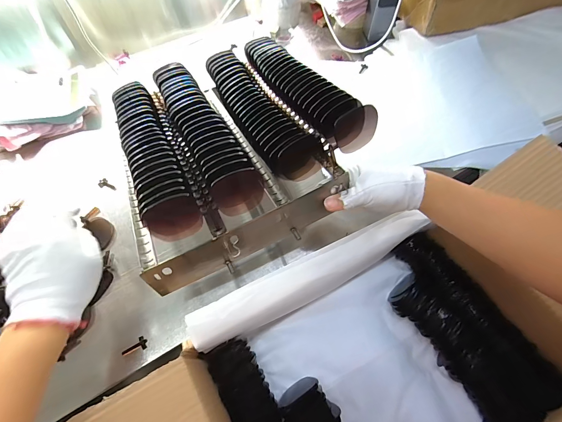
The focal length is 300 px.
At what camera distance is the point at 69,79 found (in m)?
0.57

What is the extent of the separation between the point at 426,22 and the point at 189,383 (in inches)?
31.46

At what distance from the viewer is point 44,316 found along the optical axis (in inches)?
10.70

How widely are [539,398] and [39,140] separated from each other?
33.55 inches

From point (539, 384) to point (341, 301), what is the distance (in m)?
0.26

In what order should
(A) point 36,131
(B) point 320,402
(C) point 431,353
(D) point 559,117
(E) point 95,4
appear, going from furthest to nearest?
(E) point 95,4, (D) point 559,117, (A) point 36,131, (C) point 431,353, (B) point 320,402

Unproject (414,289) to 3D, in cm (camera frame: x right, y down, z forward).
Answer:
(20.6, 12.2, 46.0)

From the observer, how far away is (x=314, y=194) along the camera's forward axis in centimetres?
36.0

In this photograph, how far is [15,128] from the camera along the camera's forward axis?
1.683ft

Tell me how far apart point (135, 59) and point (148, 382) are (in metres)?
0.64

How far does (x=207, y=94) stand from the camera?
503 millimetres

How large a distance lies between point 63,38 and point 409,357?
891mm

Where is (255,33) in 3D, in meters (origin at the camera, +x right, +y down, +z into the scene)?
(-0.059, -0.409, 0.686)

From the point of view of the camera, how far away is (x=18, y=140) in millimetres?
511

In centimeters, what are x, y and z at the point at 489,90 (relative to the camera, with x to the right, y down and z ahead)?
(38.4, -22.2, 54.6)

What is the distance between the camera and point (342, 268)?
0.40 metres

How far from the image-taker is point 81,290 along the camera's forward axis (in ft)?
0.99

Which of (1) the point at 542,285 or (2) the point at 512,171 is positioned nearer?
(1) the point at 542,285

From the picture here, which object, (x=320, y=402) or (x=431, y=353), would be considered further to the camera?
(x=431, y=353)

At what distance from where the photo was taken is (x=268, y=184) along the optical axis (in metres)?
0.35

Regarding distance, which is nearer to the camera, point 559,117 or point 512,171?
point 512,171

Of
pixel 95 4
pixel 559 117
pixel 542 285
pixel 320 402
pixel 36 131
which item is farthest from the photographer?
pixel 95 4

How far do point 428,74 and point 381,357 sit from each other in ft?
1.76
